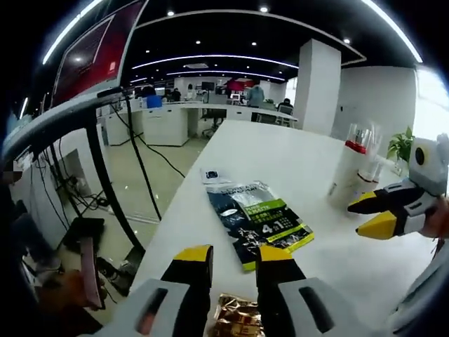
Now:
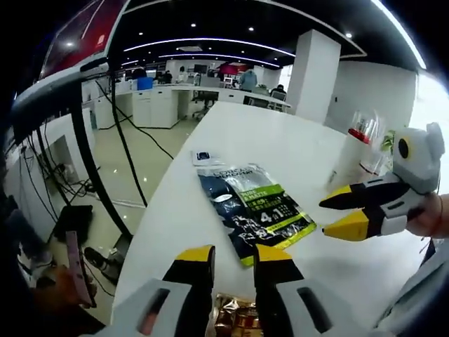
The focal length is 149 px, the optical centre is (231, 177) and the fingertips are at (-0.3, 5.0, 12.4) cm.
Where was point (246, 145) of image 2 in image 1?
[252, 163]
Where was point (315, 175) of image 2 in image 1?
[315, 188]
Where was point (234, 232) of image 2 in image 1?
[238, 242]
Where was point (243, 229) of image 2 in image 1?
[246, 239]
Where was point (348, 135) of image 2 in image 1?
[345, 148]
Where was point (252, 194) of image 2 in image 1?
[256, 208]
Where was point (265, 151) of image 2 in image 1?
[269, 168]
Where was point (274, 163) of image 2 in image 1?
[277, 180]
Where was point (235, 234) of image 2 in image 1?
[239, 243]
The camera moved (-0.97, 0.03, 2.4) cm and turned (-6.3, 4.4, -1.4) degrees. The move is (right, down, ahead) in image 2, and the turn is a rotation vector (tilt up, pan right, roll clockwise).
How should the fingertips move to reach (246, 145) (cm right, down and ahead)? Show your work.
Match in image 1: (252, 163)
Lens distortion: small
Without the rotation = (252, 163) rotated by (6.3, -4.4, 1.4) degrees = (241, 147)
Shift in x = 241 - 246 = -5 px, too small to triangulate
Estimated depth ≈ 33.3 cm
Right of the camera ≈ 3.5 cm
Down from the camera ≈ -7.3 cm
From the fingertips = (right, down, depth) - fingertips = (3.5, -7.3, 33.3) - (-0.3, 5.0, 12.4) = (3.8, -12.3, 20.9) cm
Would closing now pinch that exact spot? no
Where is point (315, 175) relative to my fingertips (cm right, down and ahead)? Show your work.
Match in image 1: (315, 188)
Lens distortion: too large to triangulate
Estimated depth ≈ 27.1 cm
Right of the camera ≈ 17.3 cm
Down from the camera ≈ -0.3 cm
From the fingertips = (right, down, depth) - fingertips = (17.3, -0.3, 27.1) - (-0.3, 5.0, 12.4) = (17.6, -5.3, 14.7) cm
Would closing now pinch that exact spot? no
